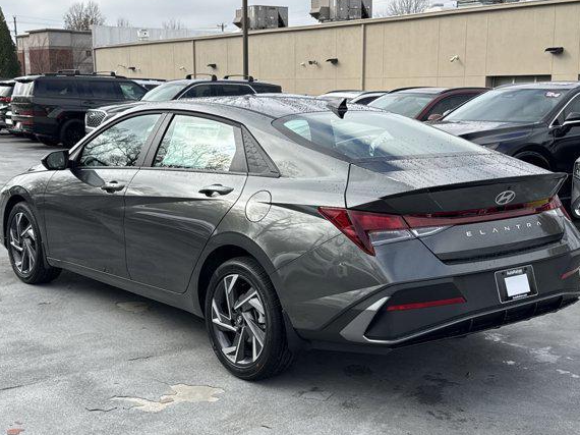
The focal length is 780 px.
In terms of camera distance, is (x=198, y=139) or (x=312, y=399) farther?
(x=198, y=139)

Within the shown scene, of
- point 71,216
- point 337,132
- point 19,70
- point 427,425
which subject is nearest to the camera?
point 427,425

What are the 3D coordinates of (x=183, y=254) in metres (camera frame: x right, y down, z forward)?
(-0.65, 0.22, 4.78)

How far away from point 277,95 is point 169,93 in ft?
37.1

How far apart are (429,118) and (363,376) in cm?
699

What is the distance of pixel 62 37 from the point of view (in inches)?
2636

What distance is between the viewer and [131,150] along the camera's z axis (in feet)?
17.9

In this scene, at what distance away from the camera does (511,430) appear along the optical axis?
3815mm

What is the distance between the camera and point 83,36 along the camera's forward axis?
223 ft

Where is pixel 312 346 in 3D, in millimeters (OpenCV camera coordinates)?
(121, 684, 4141)

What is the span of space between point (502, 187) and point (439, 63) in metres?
25.4

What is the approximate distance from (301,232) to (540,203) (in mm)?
1369

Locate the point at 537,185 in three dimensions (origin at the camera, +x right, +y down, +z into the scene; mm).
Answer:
(1352, -172, 4271)

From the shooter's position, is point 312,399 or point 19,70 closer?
point 312,399

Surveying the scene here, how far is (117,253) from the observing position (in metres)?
5.38

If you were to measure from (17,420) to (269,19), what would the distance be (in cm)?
3579

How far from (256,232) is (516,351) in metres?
1.92

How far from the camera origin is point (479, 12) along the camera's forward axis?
27004 millimetres

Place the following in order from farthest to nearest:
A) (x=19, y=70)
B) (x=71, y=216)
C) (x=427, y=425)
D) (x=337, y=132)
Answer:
1. (x=19, y=70)
2. (x=71, y=216)
3. (x=337, y=132)
4. (x=427, y=425)

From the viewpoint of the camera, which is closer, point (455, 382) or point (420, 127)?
point (455, 382)

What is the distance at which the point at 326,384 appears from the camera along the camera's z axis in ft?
14.5

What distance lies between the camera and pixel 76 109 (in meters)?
20.1

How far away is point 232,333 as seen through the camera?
4.60 m
